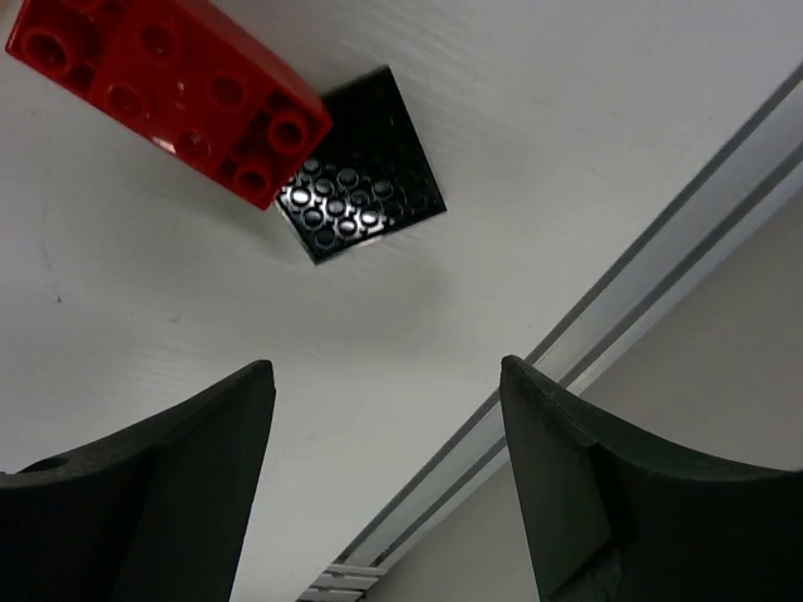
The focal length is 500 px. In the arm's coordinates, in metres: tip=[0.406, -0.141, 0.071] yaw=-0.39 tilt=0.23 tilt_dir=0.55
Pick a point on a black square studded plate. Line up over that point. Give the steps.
Black square studded plate: pixel (366, 184)
Going straight down, the gripper lands at: (372, 279)
Offset right in the image ≈ 0.000 m
Offset up in the image ≈ 0.040 m
Image right, in the arm's axes = (cos(yaw), sin(yaw)) = (cos(-0.39), sin(-0.39)) = (0.925, -0.380)
Image up, in the arm's axes = (-sin(yaw), cos(yaw)) = (0.380, 0.925)
Move = offset right · image right + offset up · image up = 0.000 · (0.925, -0.380) + 0.040 · (0.380, 0.925) = (0.015, 0.037) m
New position = tip + move = (0.406, -0.141) + (0.015, 0.037) = (0.421, -0.104) m
Length of the move = √(0.015² + 0.037²) = 0.040 m
Lined up to begin with (within 0.02 m)? 0.040 ≥ 0.02, so no
